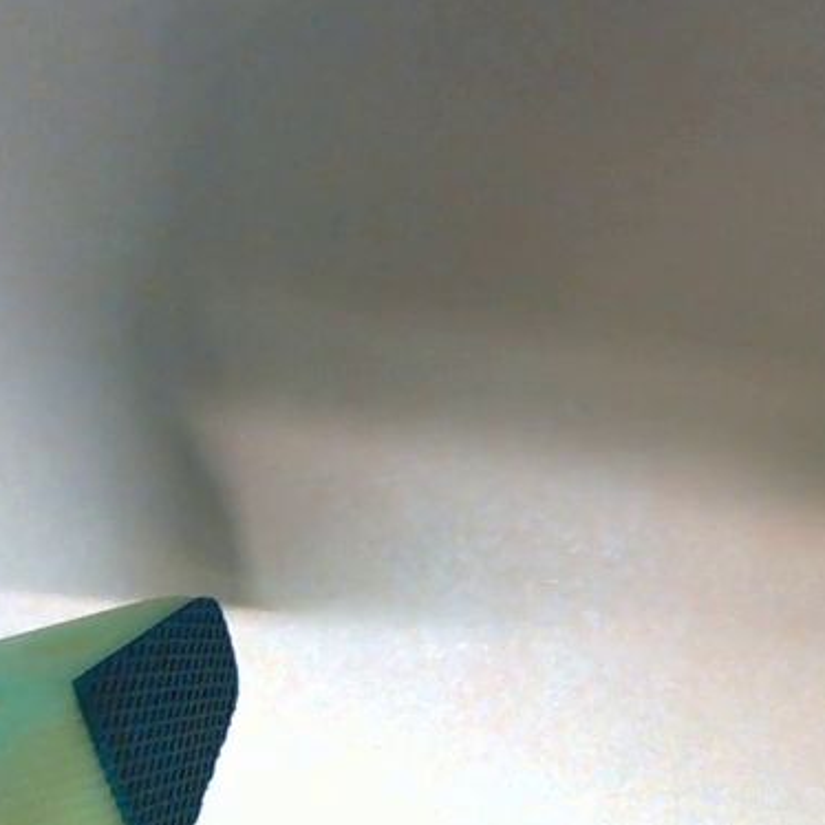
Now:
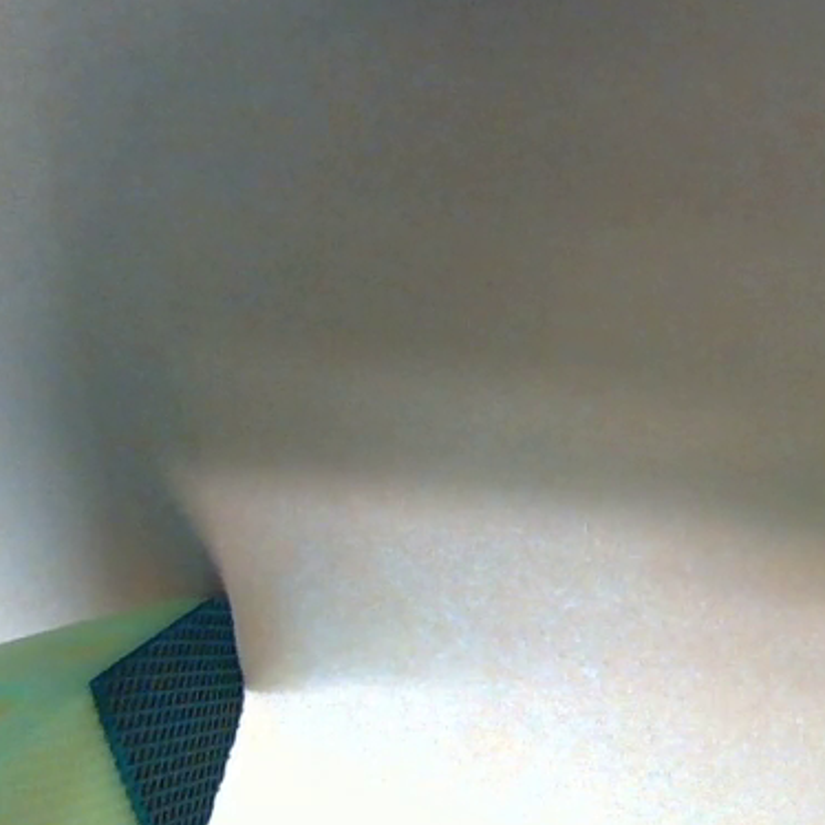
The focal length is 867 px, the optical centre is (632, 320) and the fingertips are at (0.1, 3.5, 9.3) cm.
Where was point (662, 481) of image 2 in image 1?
[667, 432]
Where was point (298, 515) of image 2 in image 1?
[329, 456]
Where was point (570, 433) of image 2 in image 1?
[589, 380]
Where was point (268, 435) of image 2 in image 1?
[305, 381]
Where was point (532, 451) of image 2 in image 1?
[550, 399]
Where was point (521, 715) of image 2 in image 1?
[524, 654]
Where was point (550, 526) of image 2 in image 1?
[563, 470]
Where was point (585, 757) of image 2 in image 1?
[582, 699]
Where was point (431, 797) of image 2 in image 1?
[435, 732]
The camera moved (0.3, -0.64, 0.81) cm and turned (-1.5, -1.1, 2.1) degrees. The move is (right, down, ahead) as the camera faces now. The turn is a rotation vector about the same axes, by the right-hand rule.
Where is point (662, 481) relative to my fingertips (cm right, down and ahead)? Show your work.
Match in image 1: (667, 432)
Lens distortion: small
Corrected for the turn = (667, 432) rotated by (1.5, 1.1, -2.1) degrees = (687, 407)
Disparity in y = 407 - 481 = -74 px
Pixels from centre = 407 - 320 = 87 px
Depth = (focal length * move down - pixels from centre * move ahead) / disparity = (867 * (-0.64) - 87 * 0.81) / (-74) = (-554.88 - 70.47) / (-74) = -625.35 / (-74) = 8.5 cm
Right of the camera = (x - centre x) * depth / focal length = (662 - 632) * 8.5 / 867 = 0.3 cm
Down from the camera = (y - centre y) * depth / focal length = (481 - 320) * 8.5 / 867 = 1.6 cm
Offset = (right, down, depth) - fingertips = (0.3, 1.6, 8.5) - (0.1, 3.5, 9.3) = (0.2, -1.9, -0.8) cm
Between the fingers? no
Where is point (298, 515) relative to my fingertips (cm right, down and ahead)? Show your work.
Match in image 1: (329, 456)
Lens distortion: small
Corrected for the turn = (329, 456) rotated by (1.5, 1.1, -2.1) degrees = (353, 443)
Disparity in y = 443 - 515 = -72 px
Pixels from centre = 443 - 320 = 123 px
Depth = (focal length * move down - pixels from centre * move ahead) / disparity = (867 * (-0.64) - 123 * 0.81) / (-72) = (-554.88 - 99.63) / (-72) = -654.51 / (-72) = 9.1 cm
Right of the camera = (x - centre x) * depth / focal length = (298 - 632) * 9.1 / 867 = -3.5 cm
Down from the camera = (y - centre y) * depth / focal length = (515 - 320) * 9.1 / 867 = 2.0 cm
Offset = (right, down, depth) - fingertips = (-3.5, 2.0, 9.1) - (0.1, 3.5, 9.3) = (-3.6, -1.5, -0.2) cm
Between the fingers? maybe
